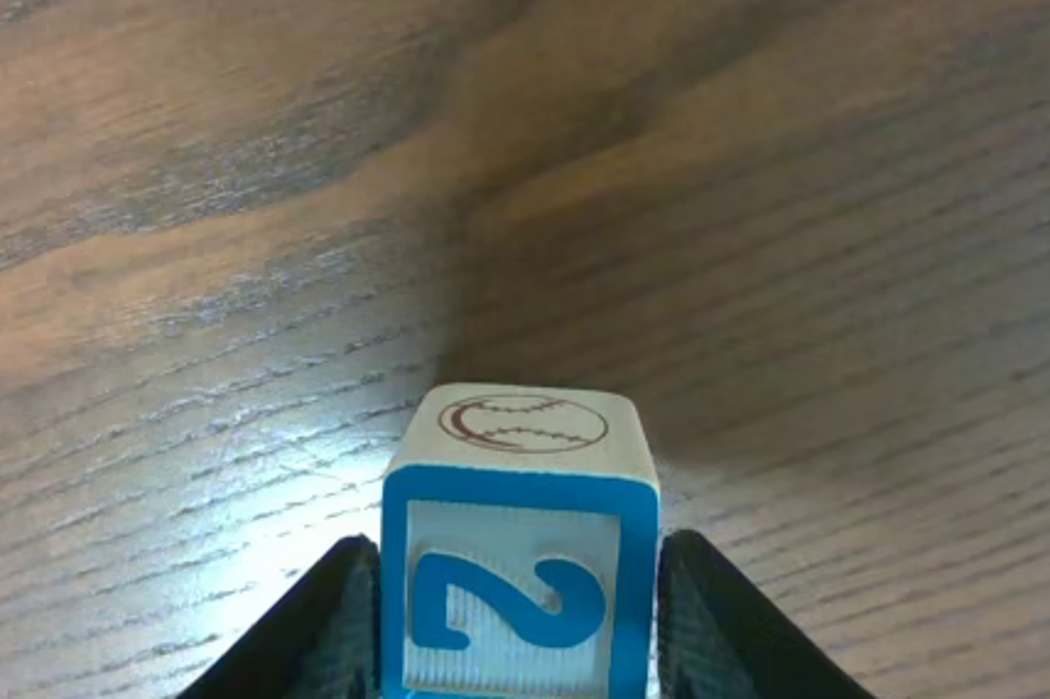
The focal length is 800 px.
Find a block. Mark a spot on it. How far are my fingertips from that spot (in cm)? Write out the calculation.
Where the fingertips would meet: pixel (508, 595), depth ~ 9.5 cm
Block: pixel (521, 491), depth ~ 8.3 cm
Forward = object depth - fingertip depth = 8.3 - 9.5 = -1.2 cm
Right of the fingertips ~ 0.1 cm
Down from the fingertips ~ -1.5 cm
Distance = sqrt(forward**2 + right**2 + down**2) = sqrt((-1.2)**2 + 0.1**2 + (-1.5)**2) = 1.9 cm
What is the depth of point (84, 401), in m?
0.116
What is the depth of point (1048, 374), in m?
0.107
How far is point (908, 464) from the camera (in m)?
0.111
